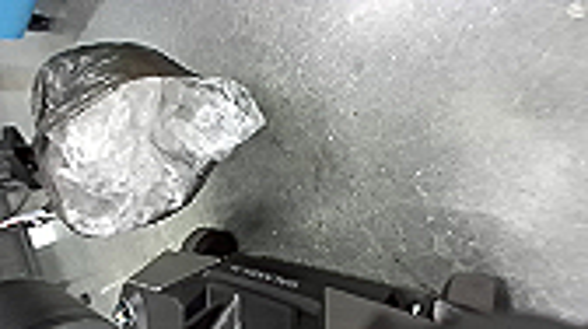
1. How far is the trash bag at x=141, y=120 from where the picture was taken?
Approximately 432 mm.
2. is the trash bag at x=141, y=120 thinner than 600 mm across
yes
